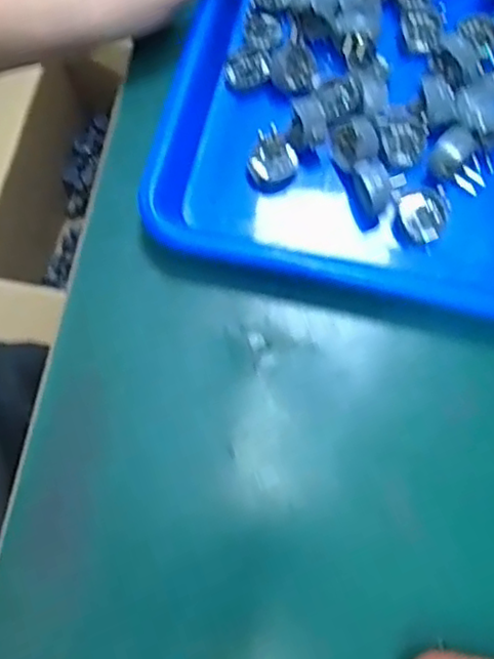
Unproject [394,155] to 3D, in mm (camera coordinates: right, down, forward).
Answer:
(83, -98, 377)

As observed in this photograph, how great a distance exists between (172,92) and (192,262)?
0.099 m

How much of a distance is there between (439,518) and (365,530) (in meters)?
0.039

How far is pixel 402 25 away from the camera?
0.397 meters

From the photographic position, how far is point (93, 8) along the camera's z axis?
1.233 ft

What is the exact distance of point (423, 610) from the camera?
1.225 feet

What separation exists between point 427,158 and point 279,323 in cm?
12.2

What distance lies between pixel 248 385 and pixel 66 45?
0.231 meters

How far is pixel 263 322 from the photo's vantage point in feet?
1.249

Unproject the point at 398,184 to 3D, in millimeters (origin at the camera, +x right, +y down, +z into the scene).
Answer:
(84, -81, 375)

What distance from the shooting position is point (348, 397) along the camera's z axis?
0.379 metres

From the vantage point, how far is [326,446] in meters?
0.387

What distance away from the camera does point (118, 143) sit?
377 mm

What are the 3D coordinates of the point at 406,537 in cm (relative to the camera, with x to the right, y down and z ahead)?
(8.1, 10.3, 37.9)

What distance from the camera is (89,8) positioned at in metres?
0.376

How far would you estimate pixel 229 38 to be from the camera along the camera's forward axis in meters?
0.395
